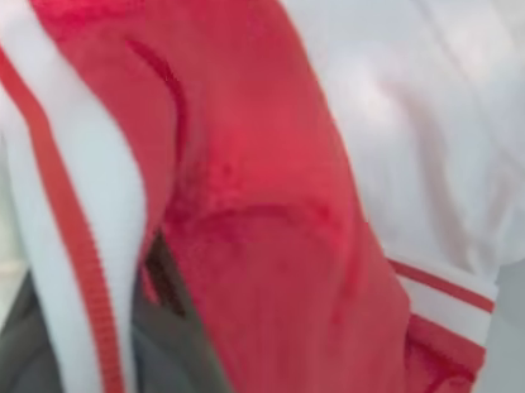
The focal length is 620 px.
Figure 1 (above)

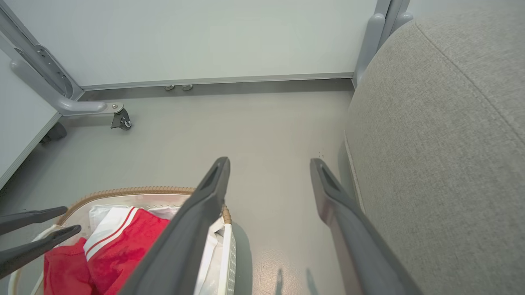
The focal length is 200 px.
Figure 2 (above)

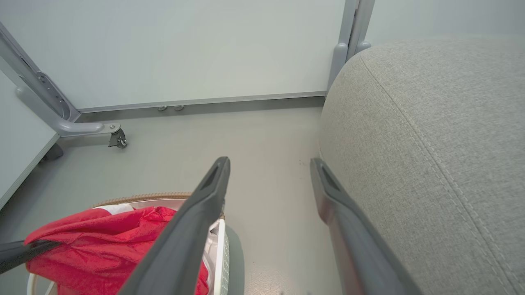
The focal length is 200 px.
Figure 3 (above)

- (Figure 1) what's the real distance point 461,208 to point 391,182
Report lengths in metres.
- 0.021m
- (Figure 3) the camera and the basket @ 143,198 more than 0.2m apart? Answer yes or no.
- Yes
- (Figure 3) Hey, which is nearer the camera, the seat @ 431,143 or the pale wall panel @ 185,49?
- The seat
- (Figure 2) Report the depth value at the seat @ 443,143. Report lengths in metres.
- 0.170m
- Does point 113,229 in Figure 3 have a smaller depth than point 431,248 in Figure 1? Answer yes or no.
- No
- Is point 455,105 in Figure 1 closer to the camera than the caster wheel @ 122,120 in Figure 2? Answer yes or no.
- Yes
